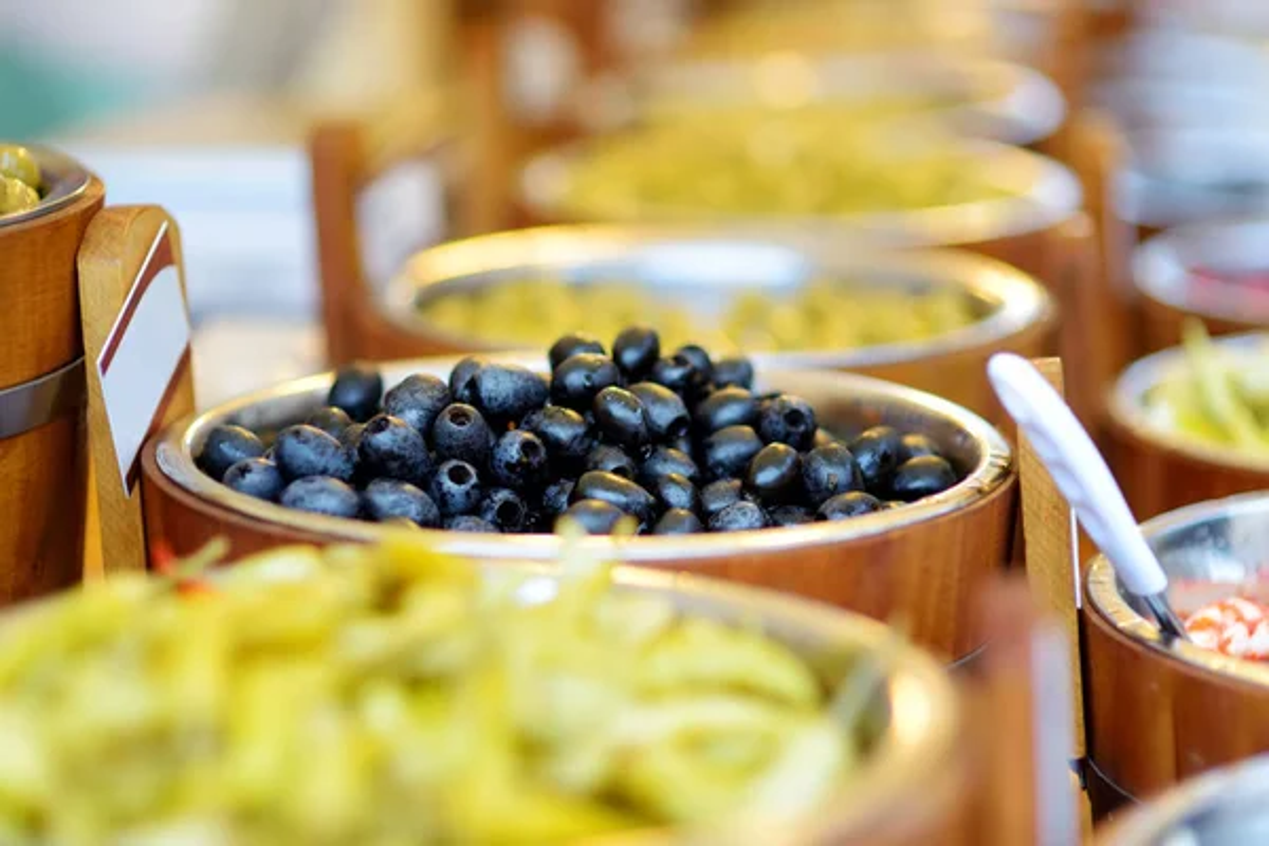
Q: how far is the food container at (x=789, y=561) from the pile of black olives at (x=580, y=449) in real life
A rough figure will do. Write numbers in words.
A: Ten centimetres.
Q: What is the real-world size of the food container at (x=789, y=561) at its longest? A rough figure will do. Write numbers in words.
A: Twenty-five centimetres.
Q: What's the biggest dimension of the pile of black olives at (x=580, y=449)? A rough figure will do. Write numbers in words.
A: Twenty-three centimetres.
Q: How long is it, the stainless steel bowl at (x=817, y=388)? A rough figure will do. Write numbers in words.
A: Twenty-eight centimetres.
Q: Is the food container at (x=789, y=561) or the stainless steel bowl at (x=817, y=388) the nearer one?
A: The food container.
